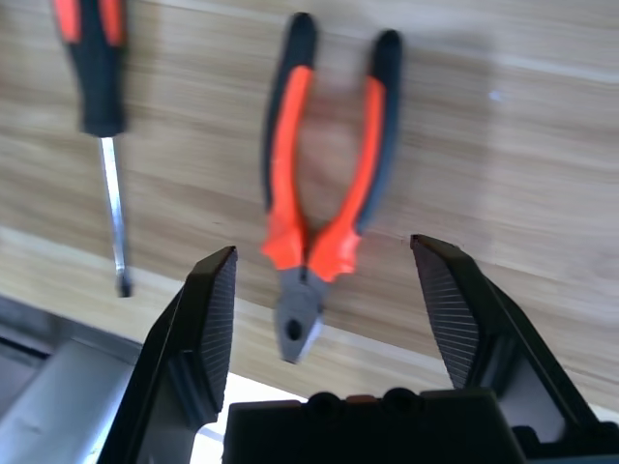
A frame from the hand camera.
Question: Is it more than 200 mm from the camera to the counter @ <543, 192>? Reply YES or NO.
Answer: NO

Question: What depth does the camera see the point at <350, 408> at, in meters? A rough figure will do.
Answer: Roughly 0.07 m from the viewpoint.

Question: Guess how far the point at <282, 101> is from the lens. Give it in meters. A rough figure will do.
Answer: It's roughly 0.16 m from the lens.

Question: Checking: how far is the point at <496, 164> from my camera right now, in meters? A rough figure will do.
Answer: That's 0.16 m.

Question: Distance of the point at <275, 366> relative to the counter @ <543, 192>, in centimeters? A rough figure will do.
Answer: About 16 cm.

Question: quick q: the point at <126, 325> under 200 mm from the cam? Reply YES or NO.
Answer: NO

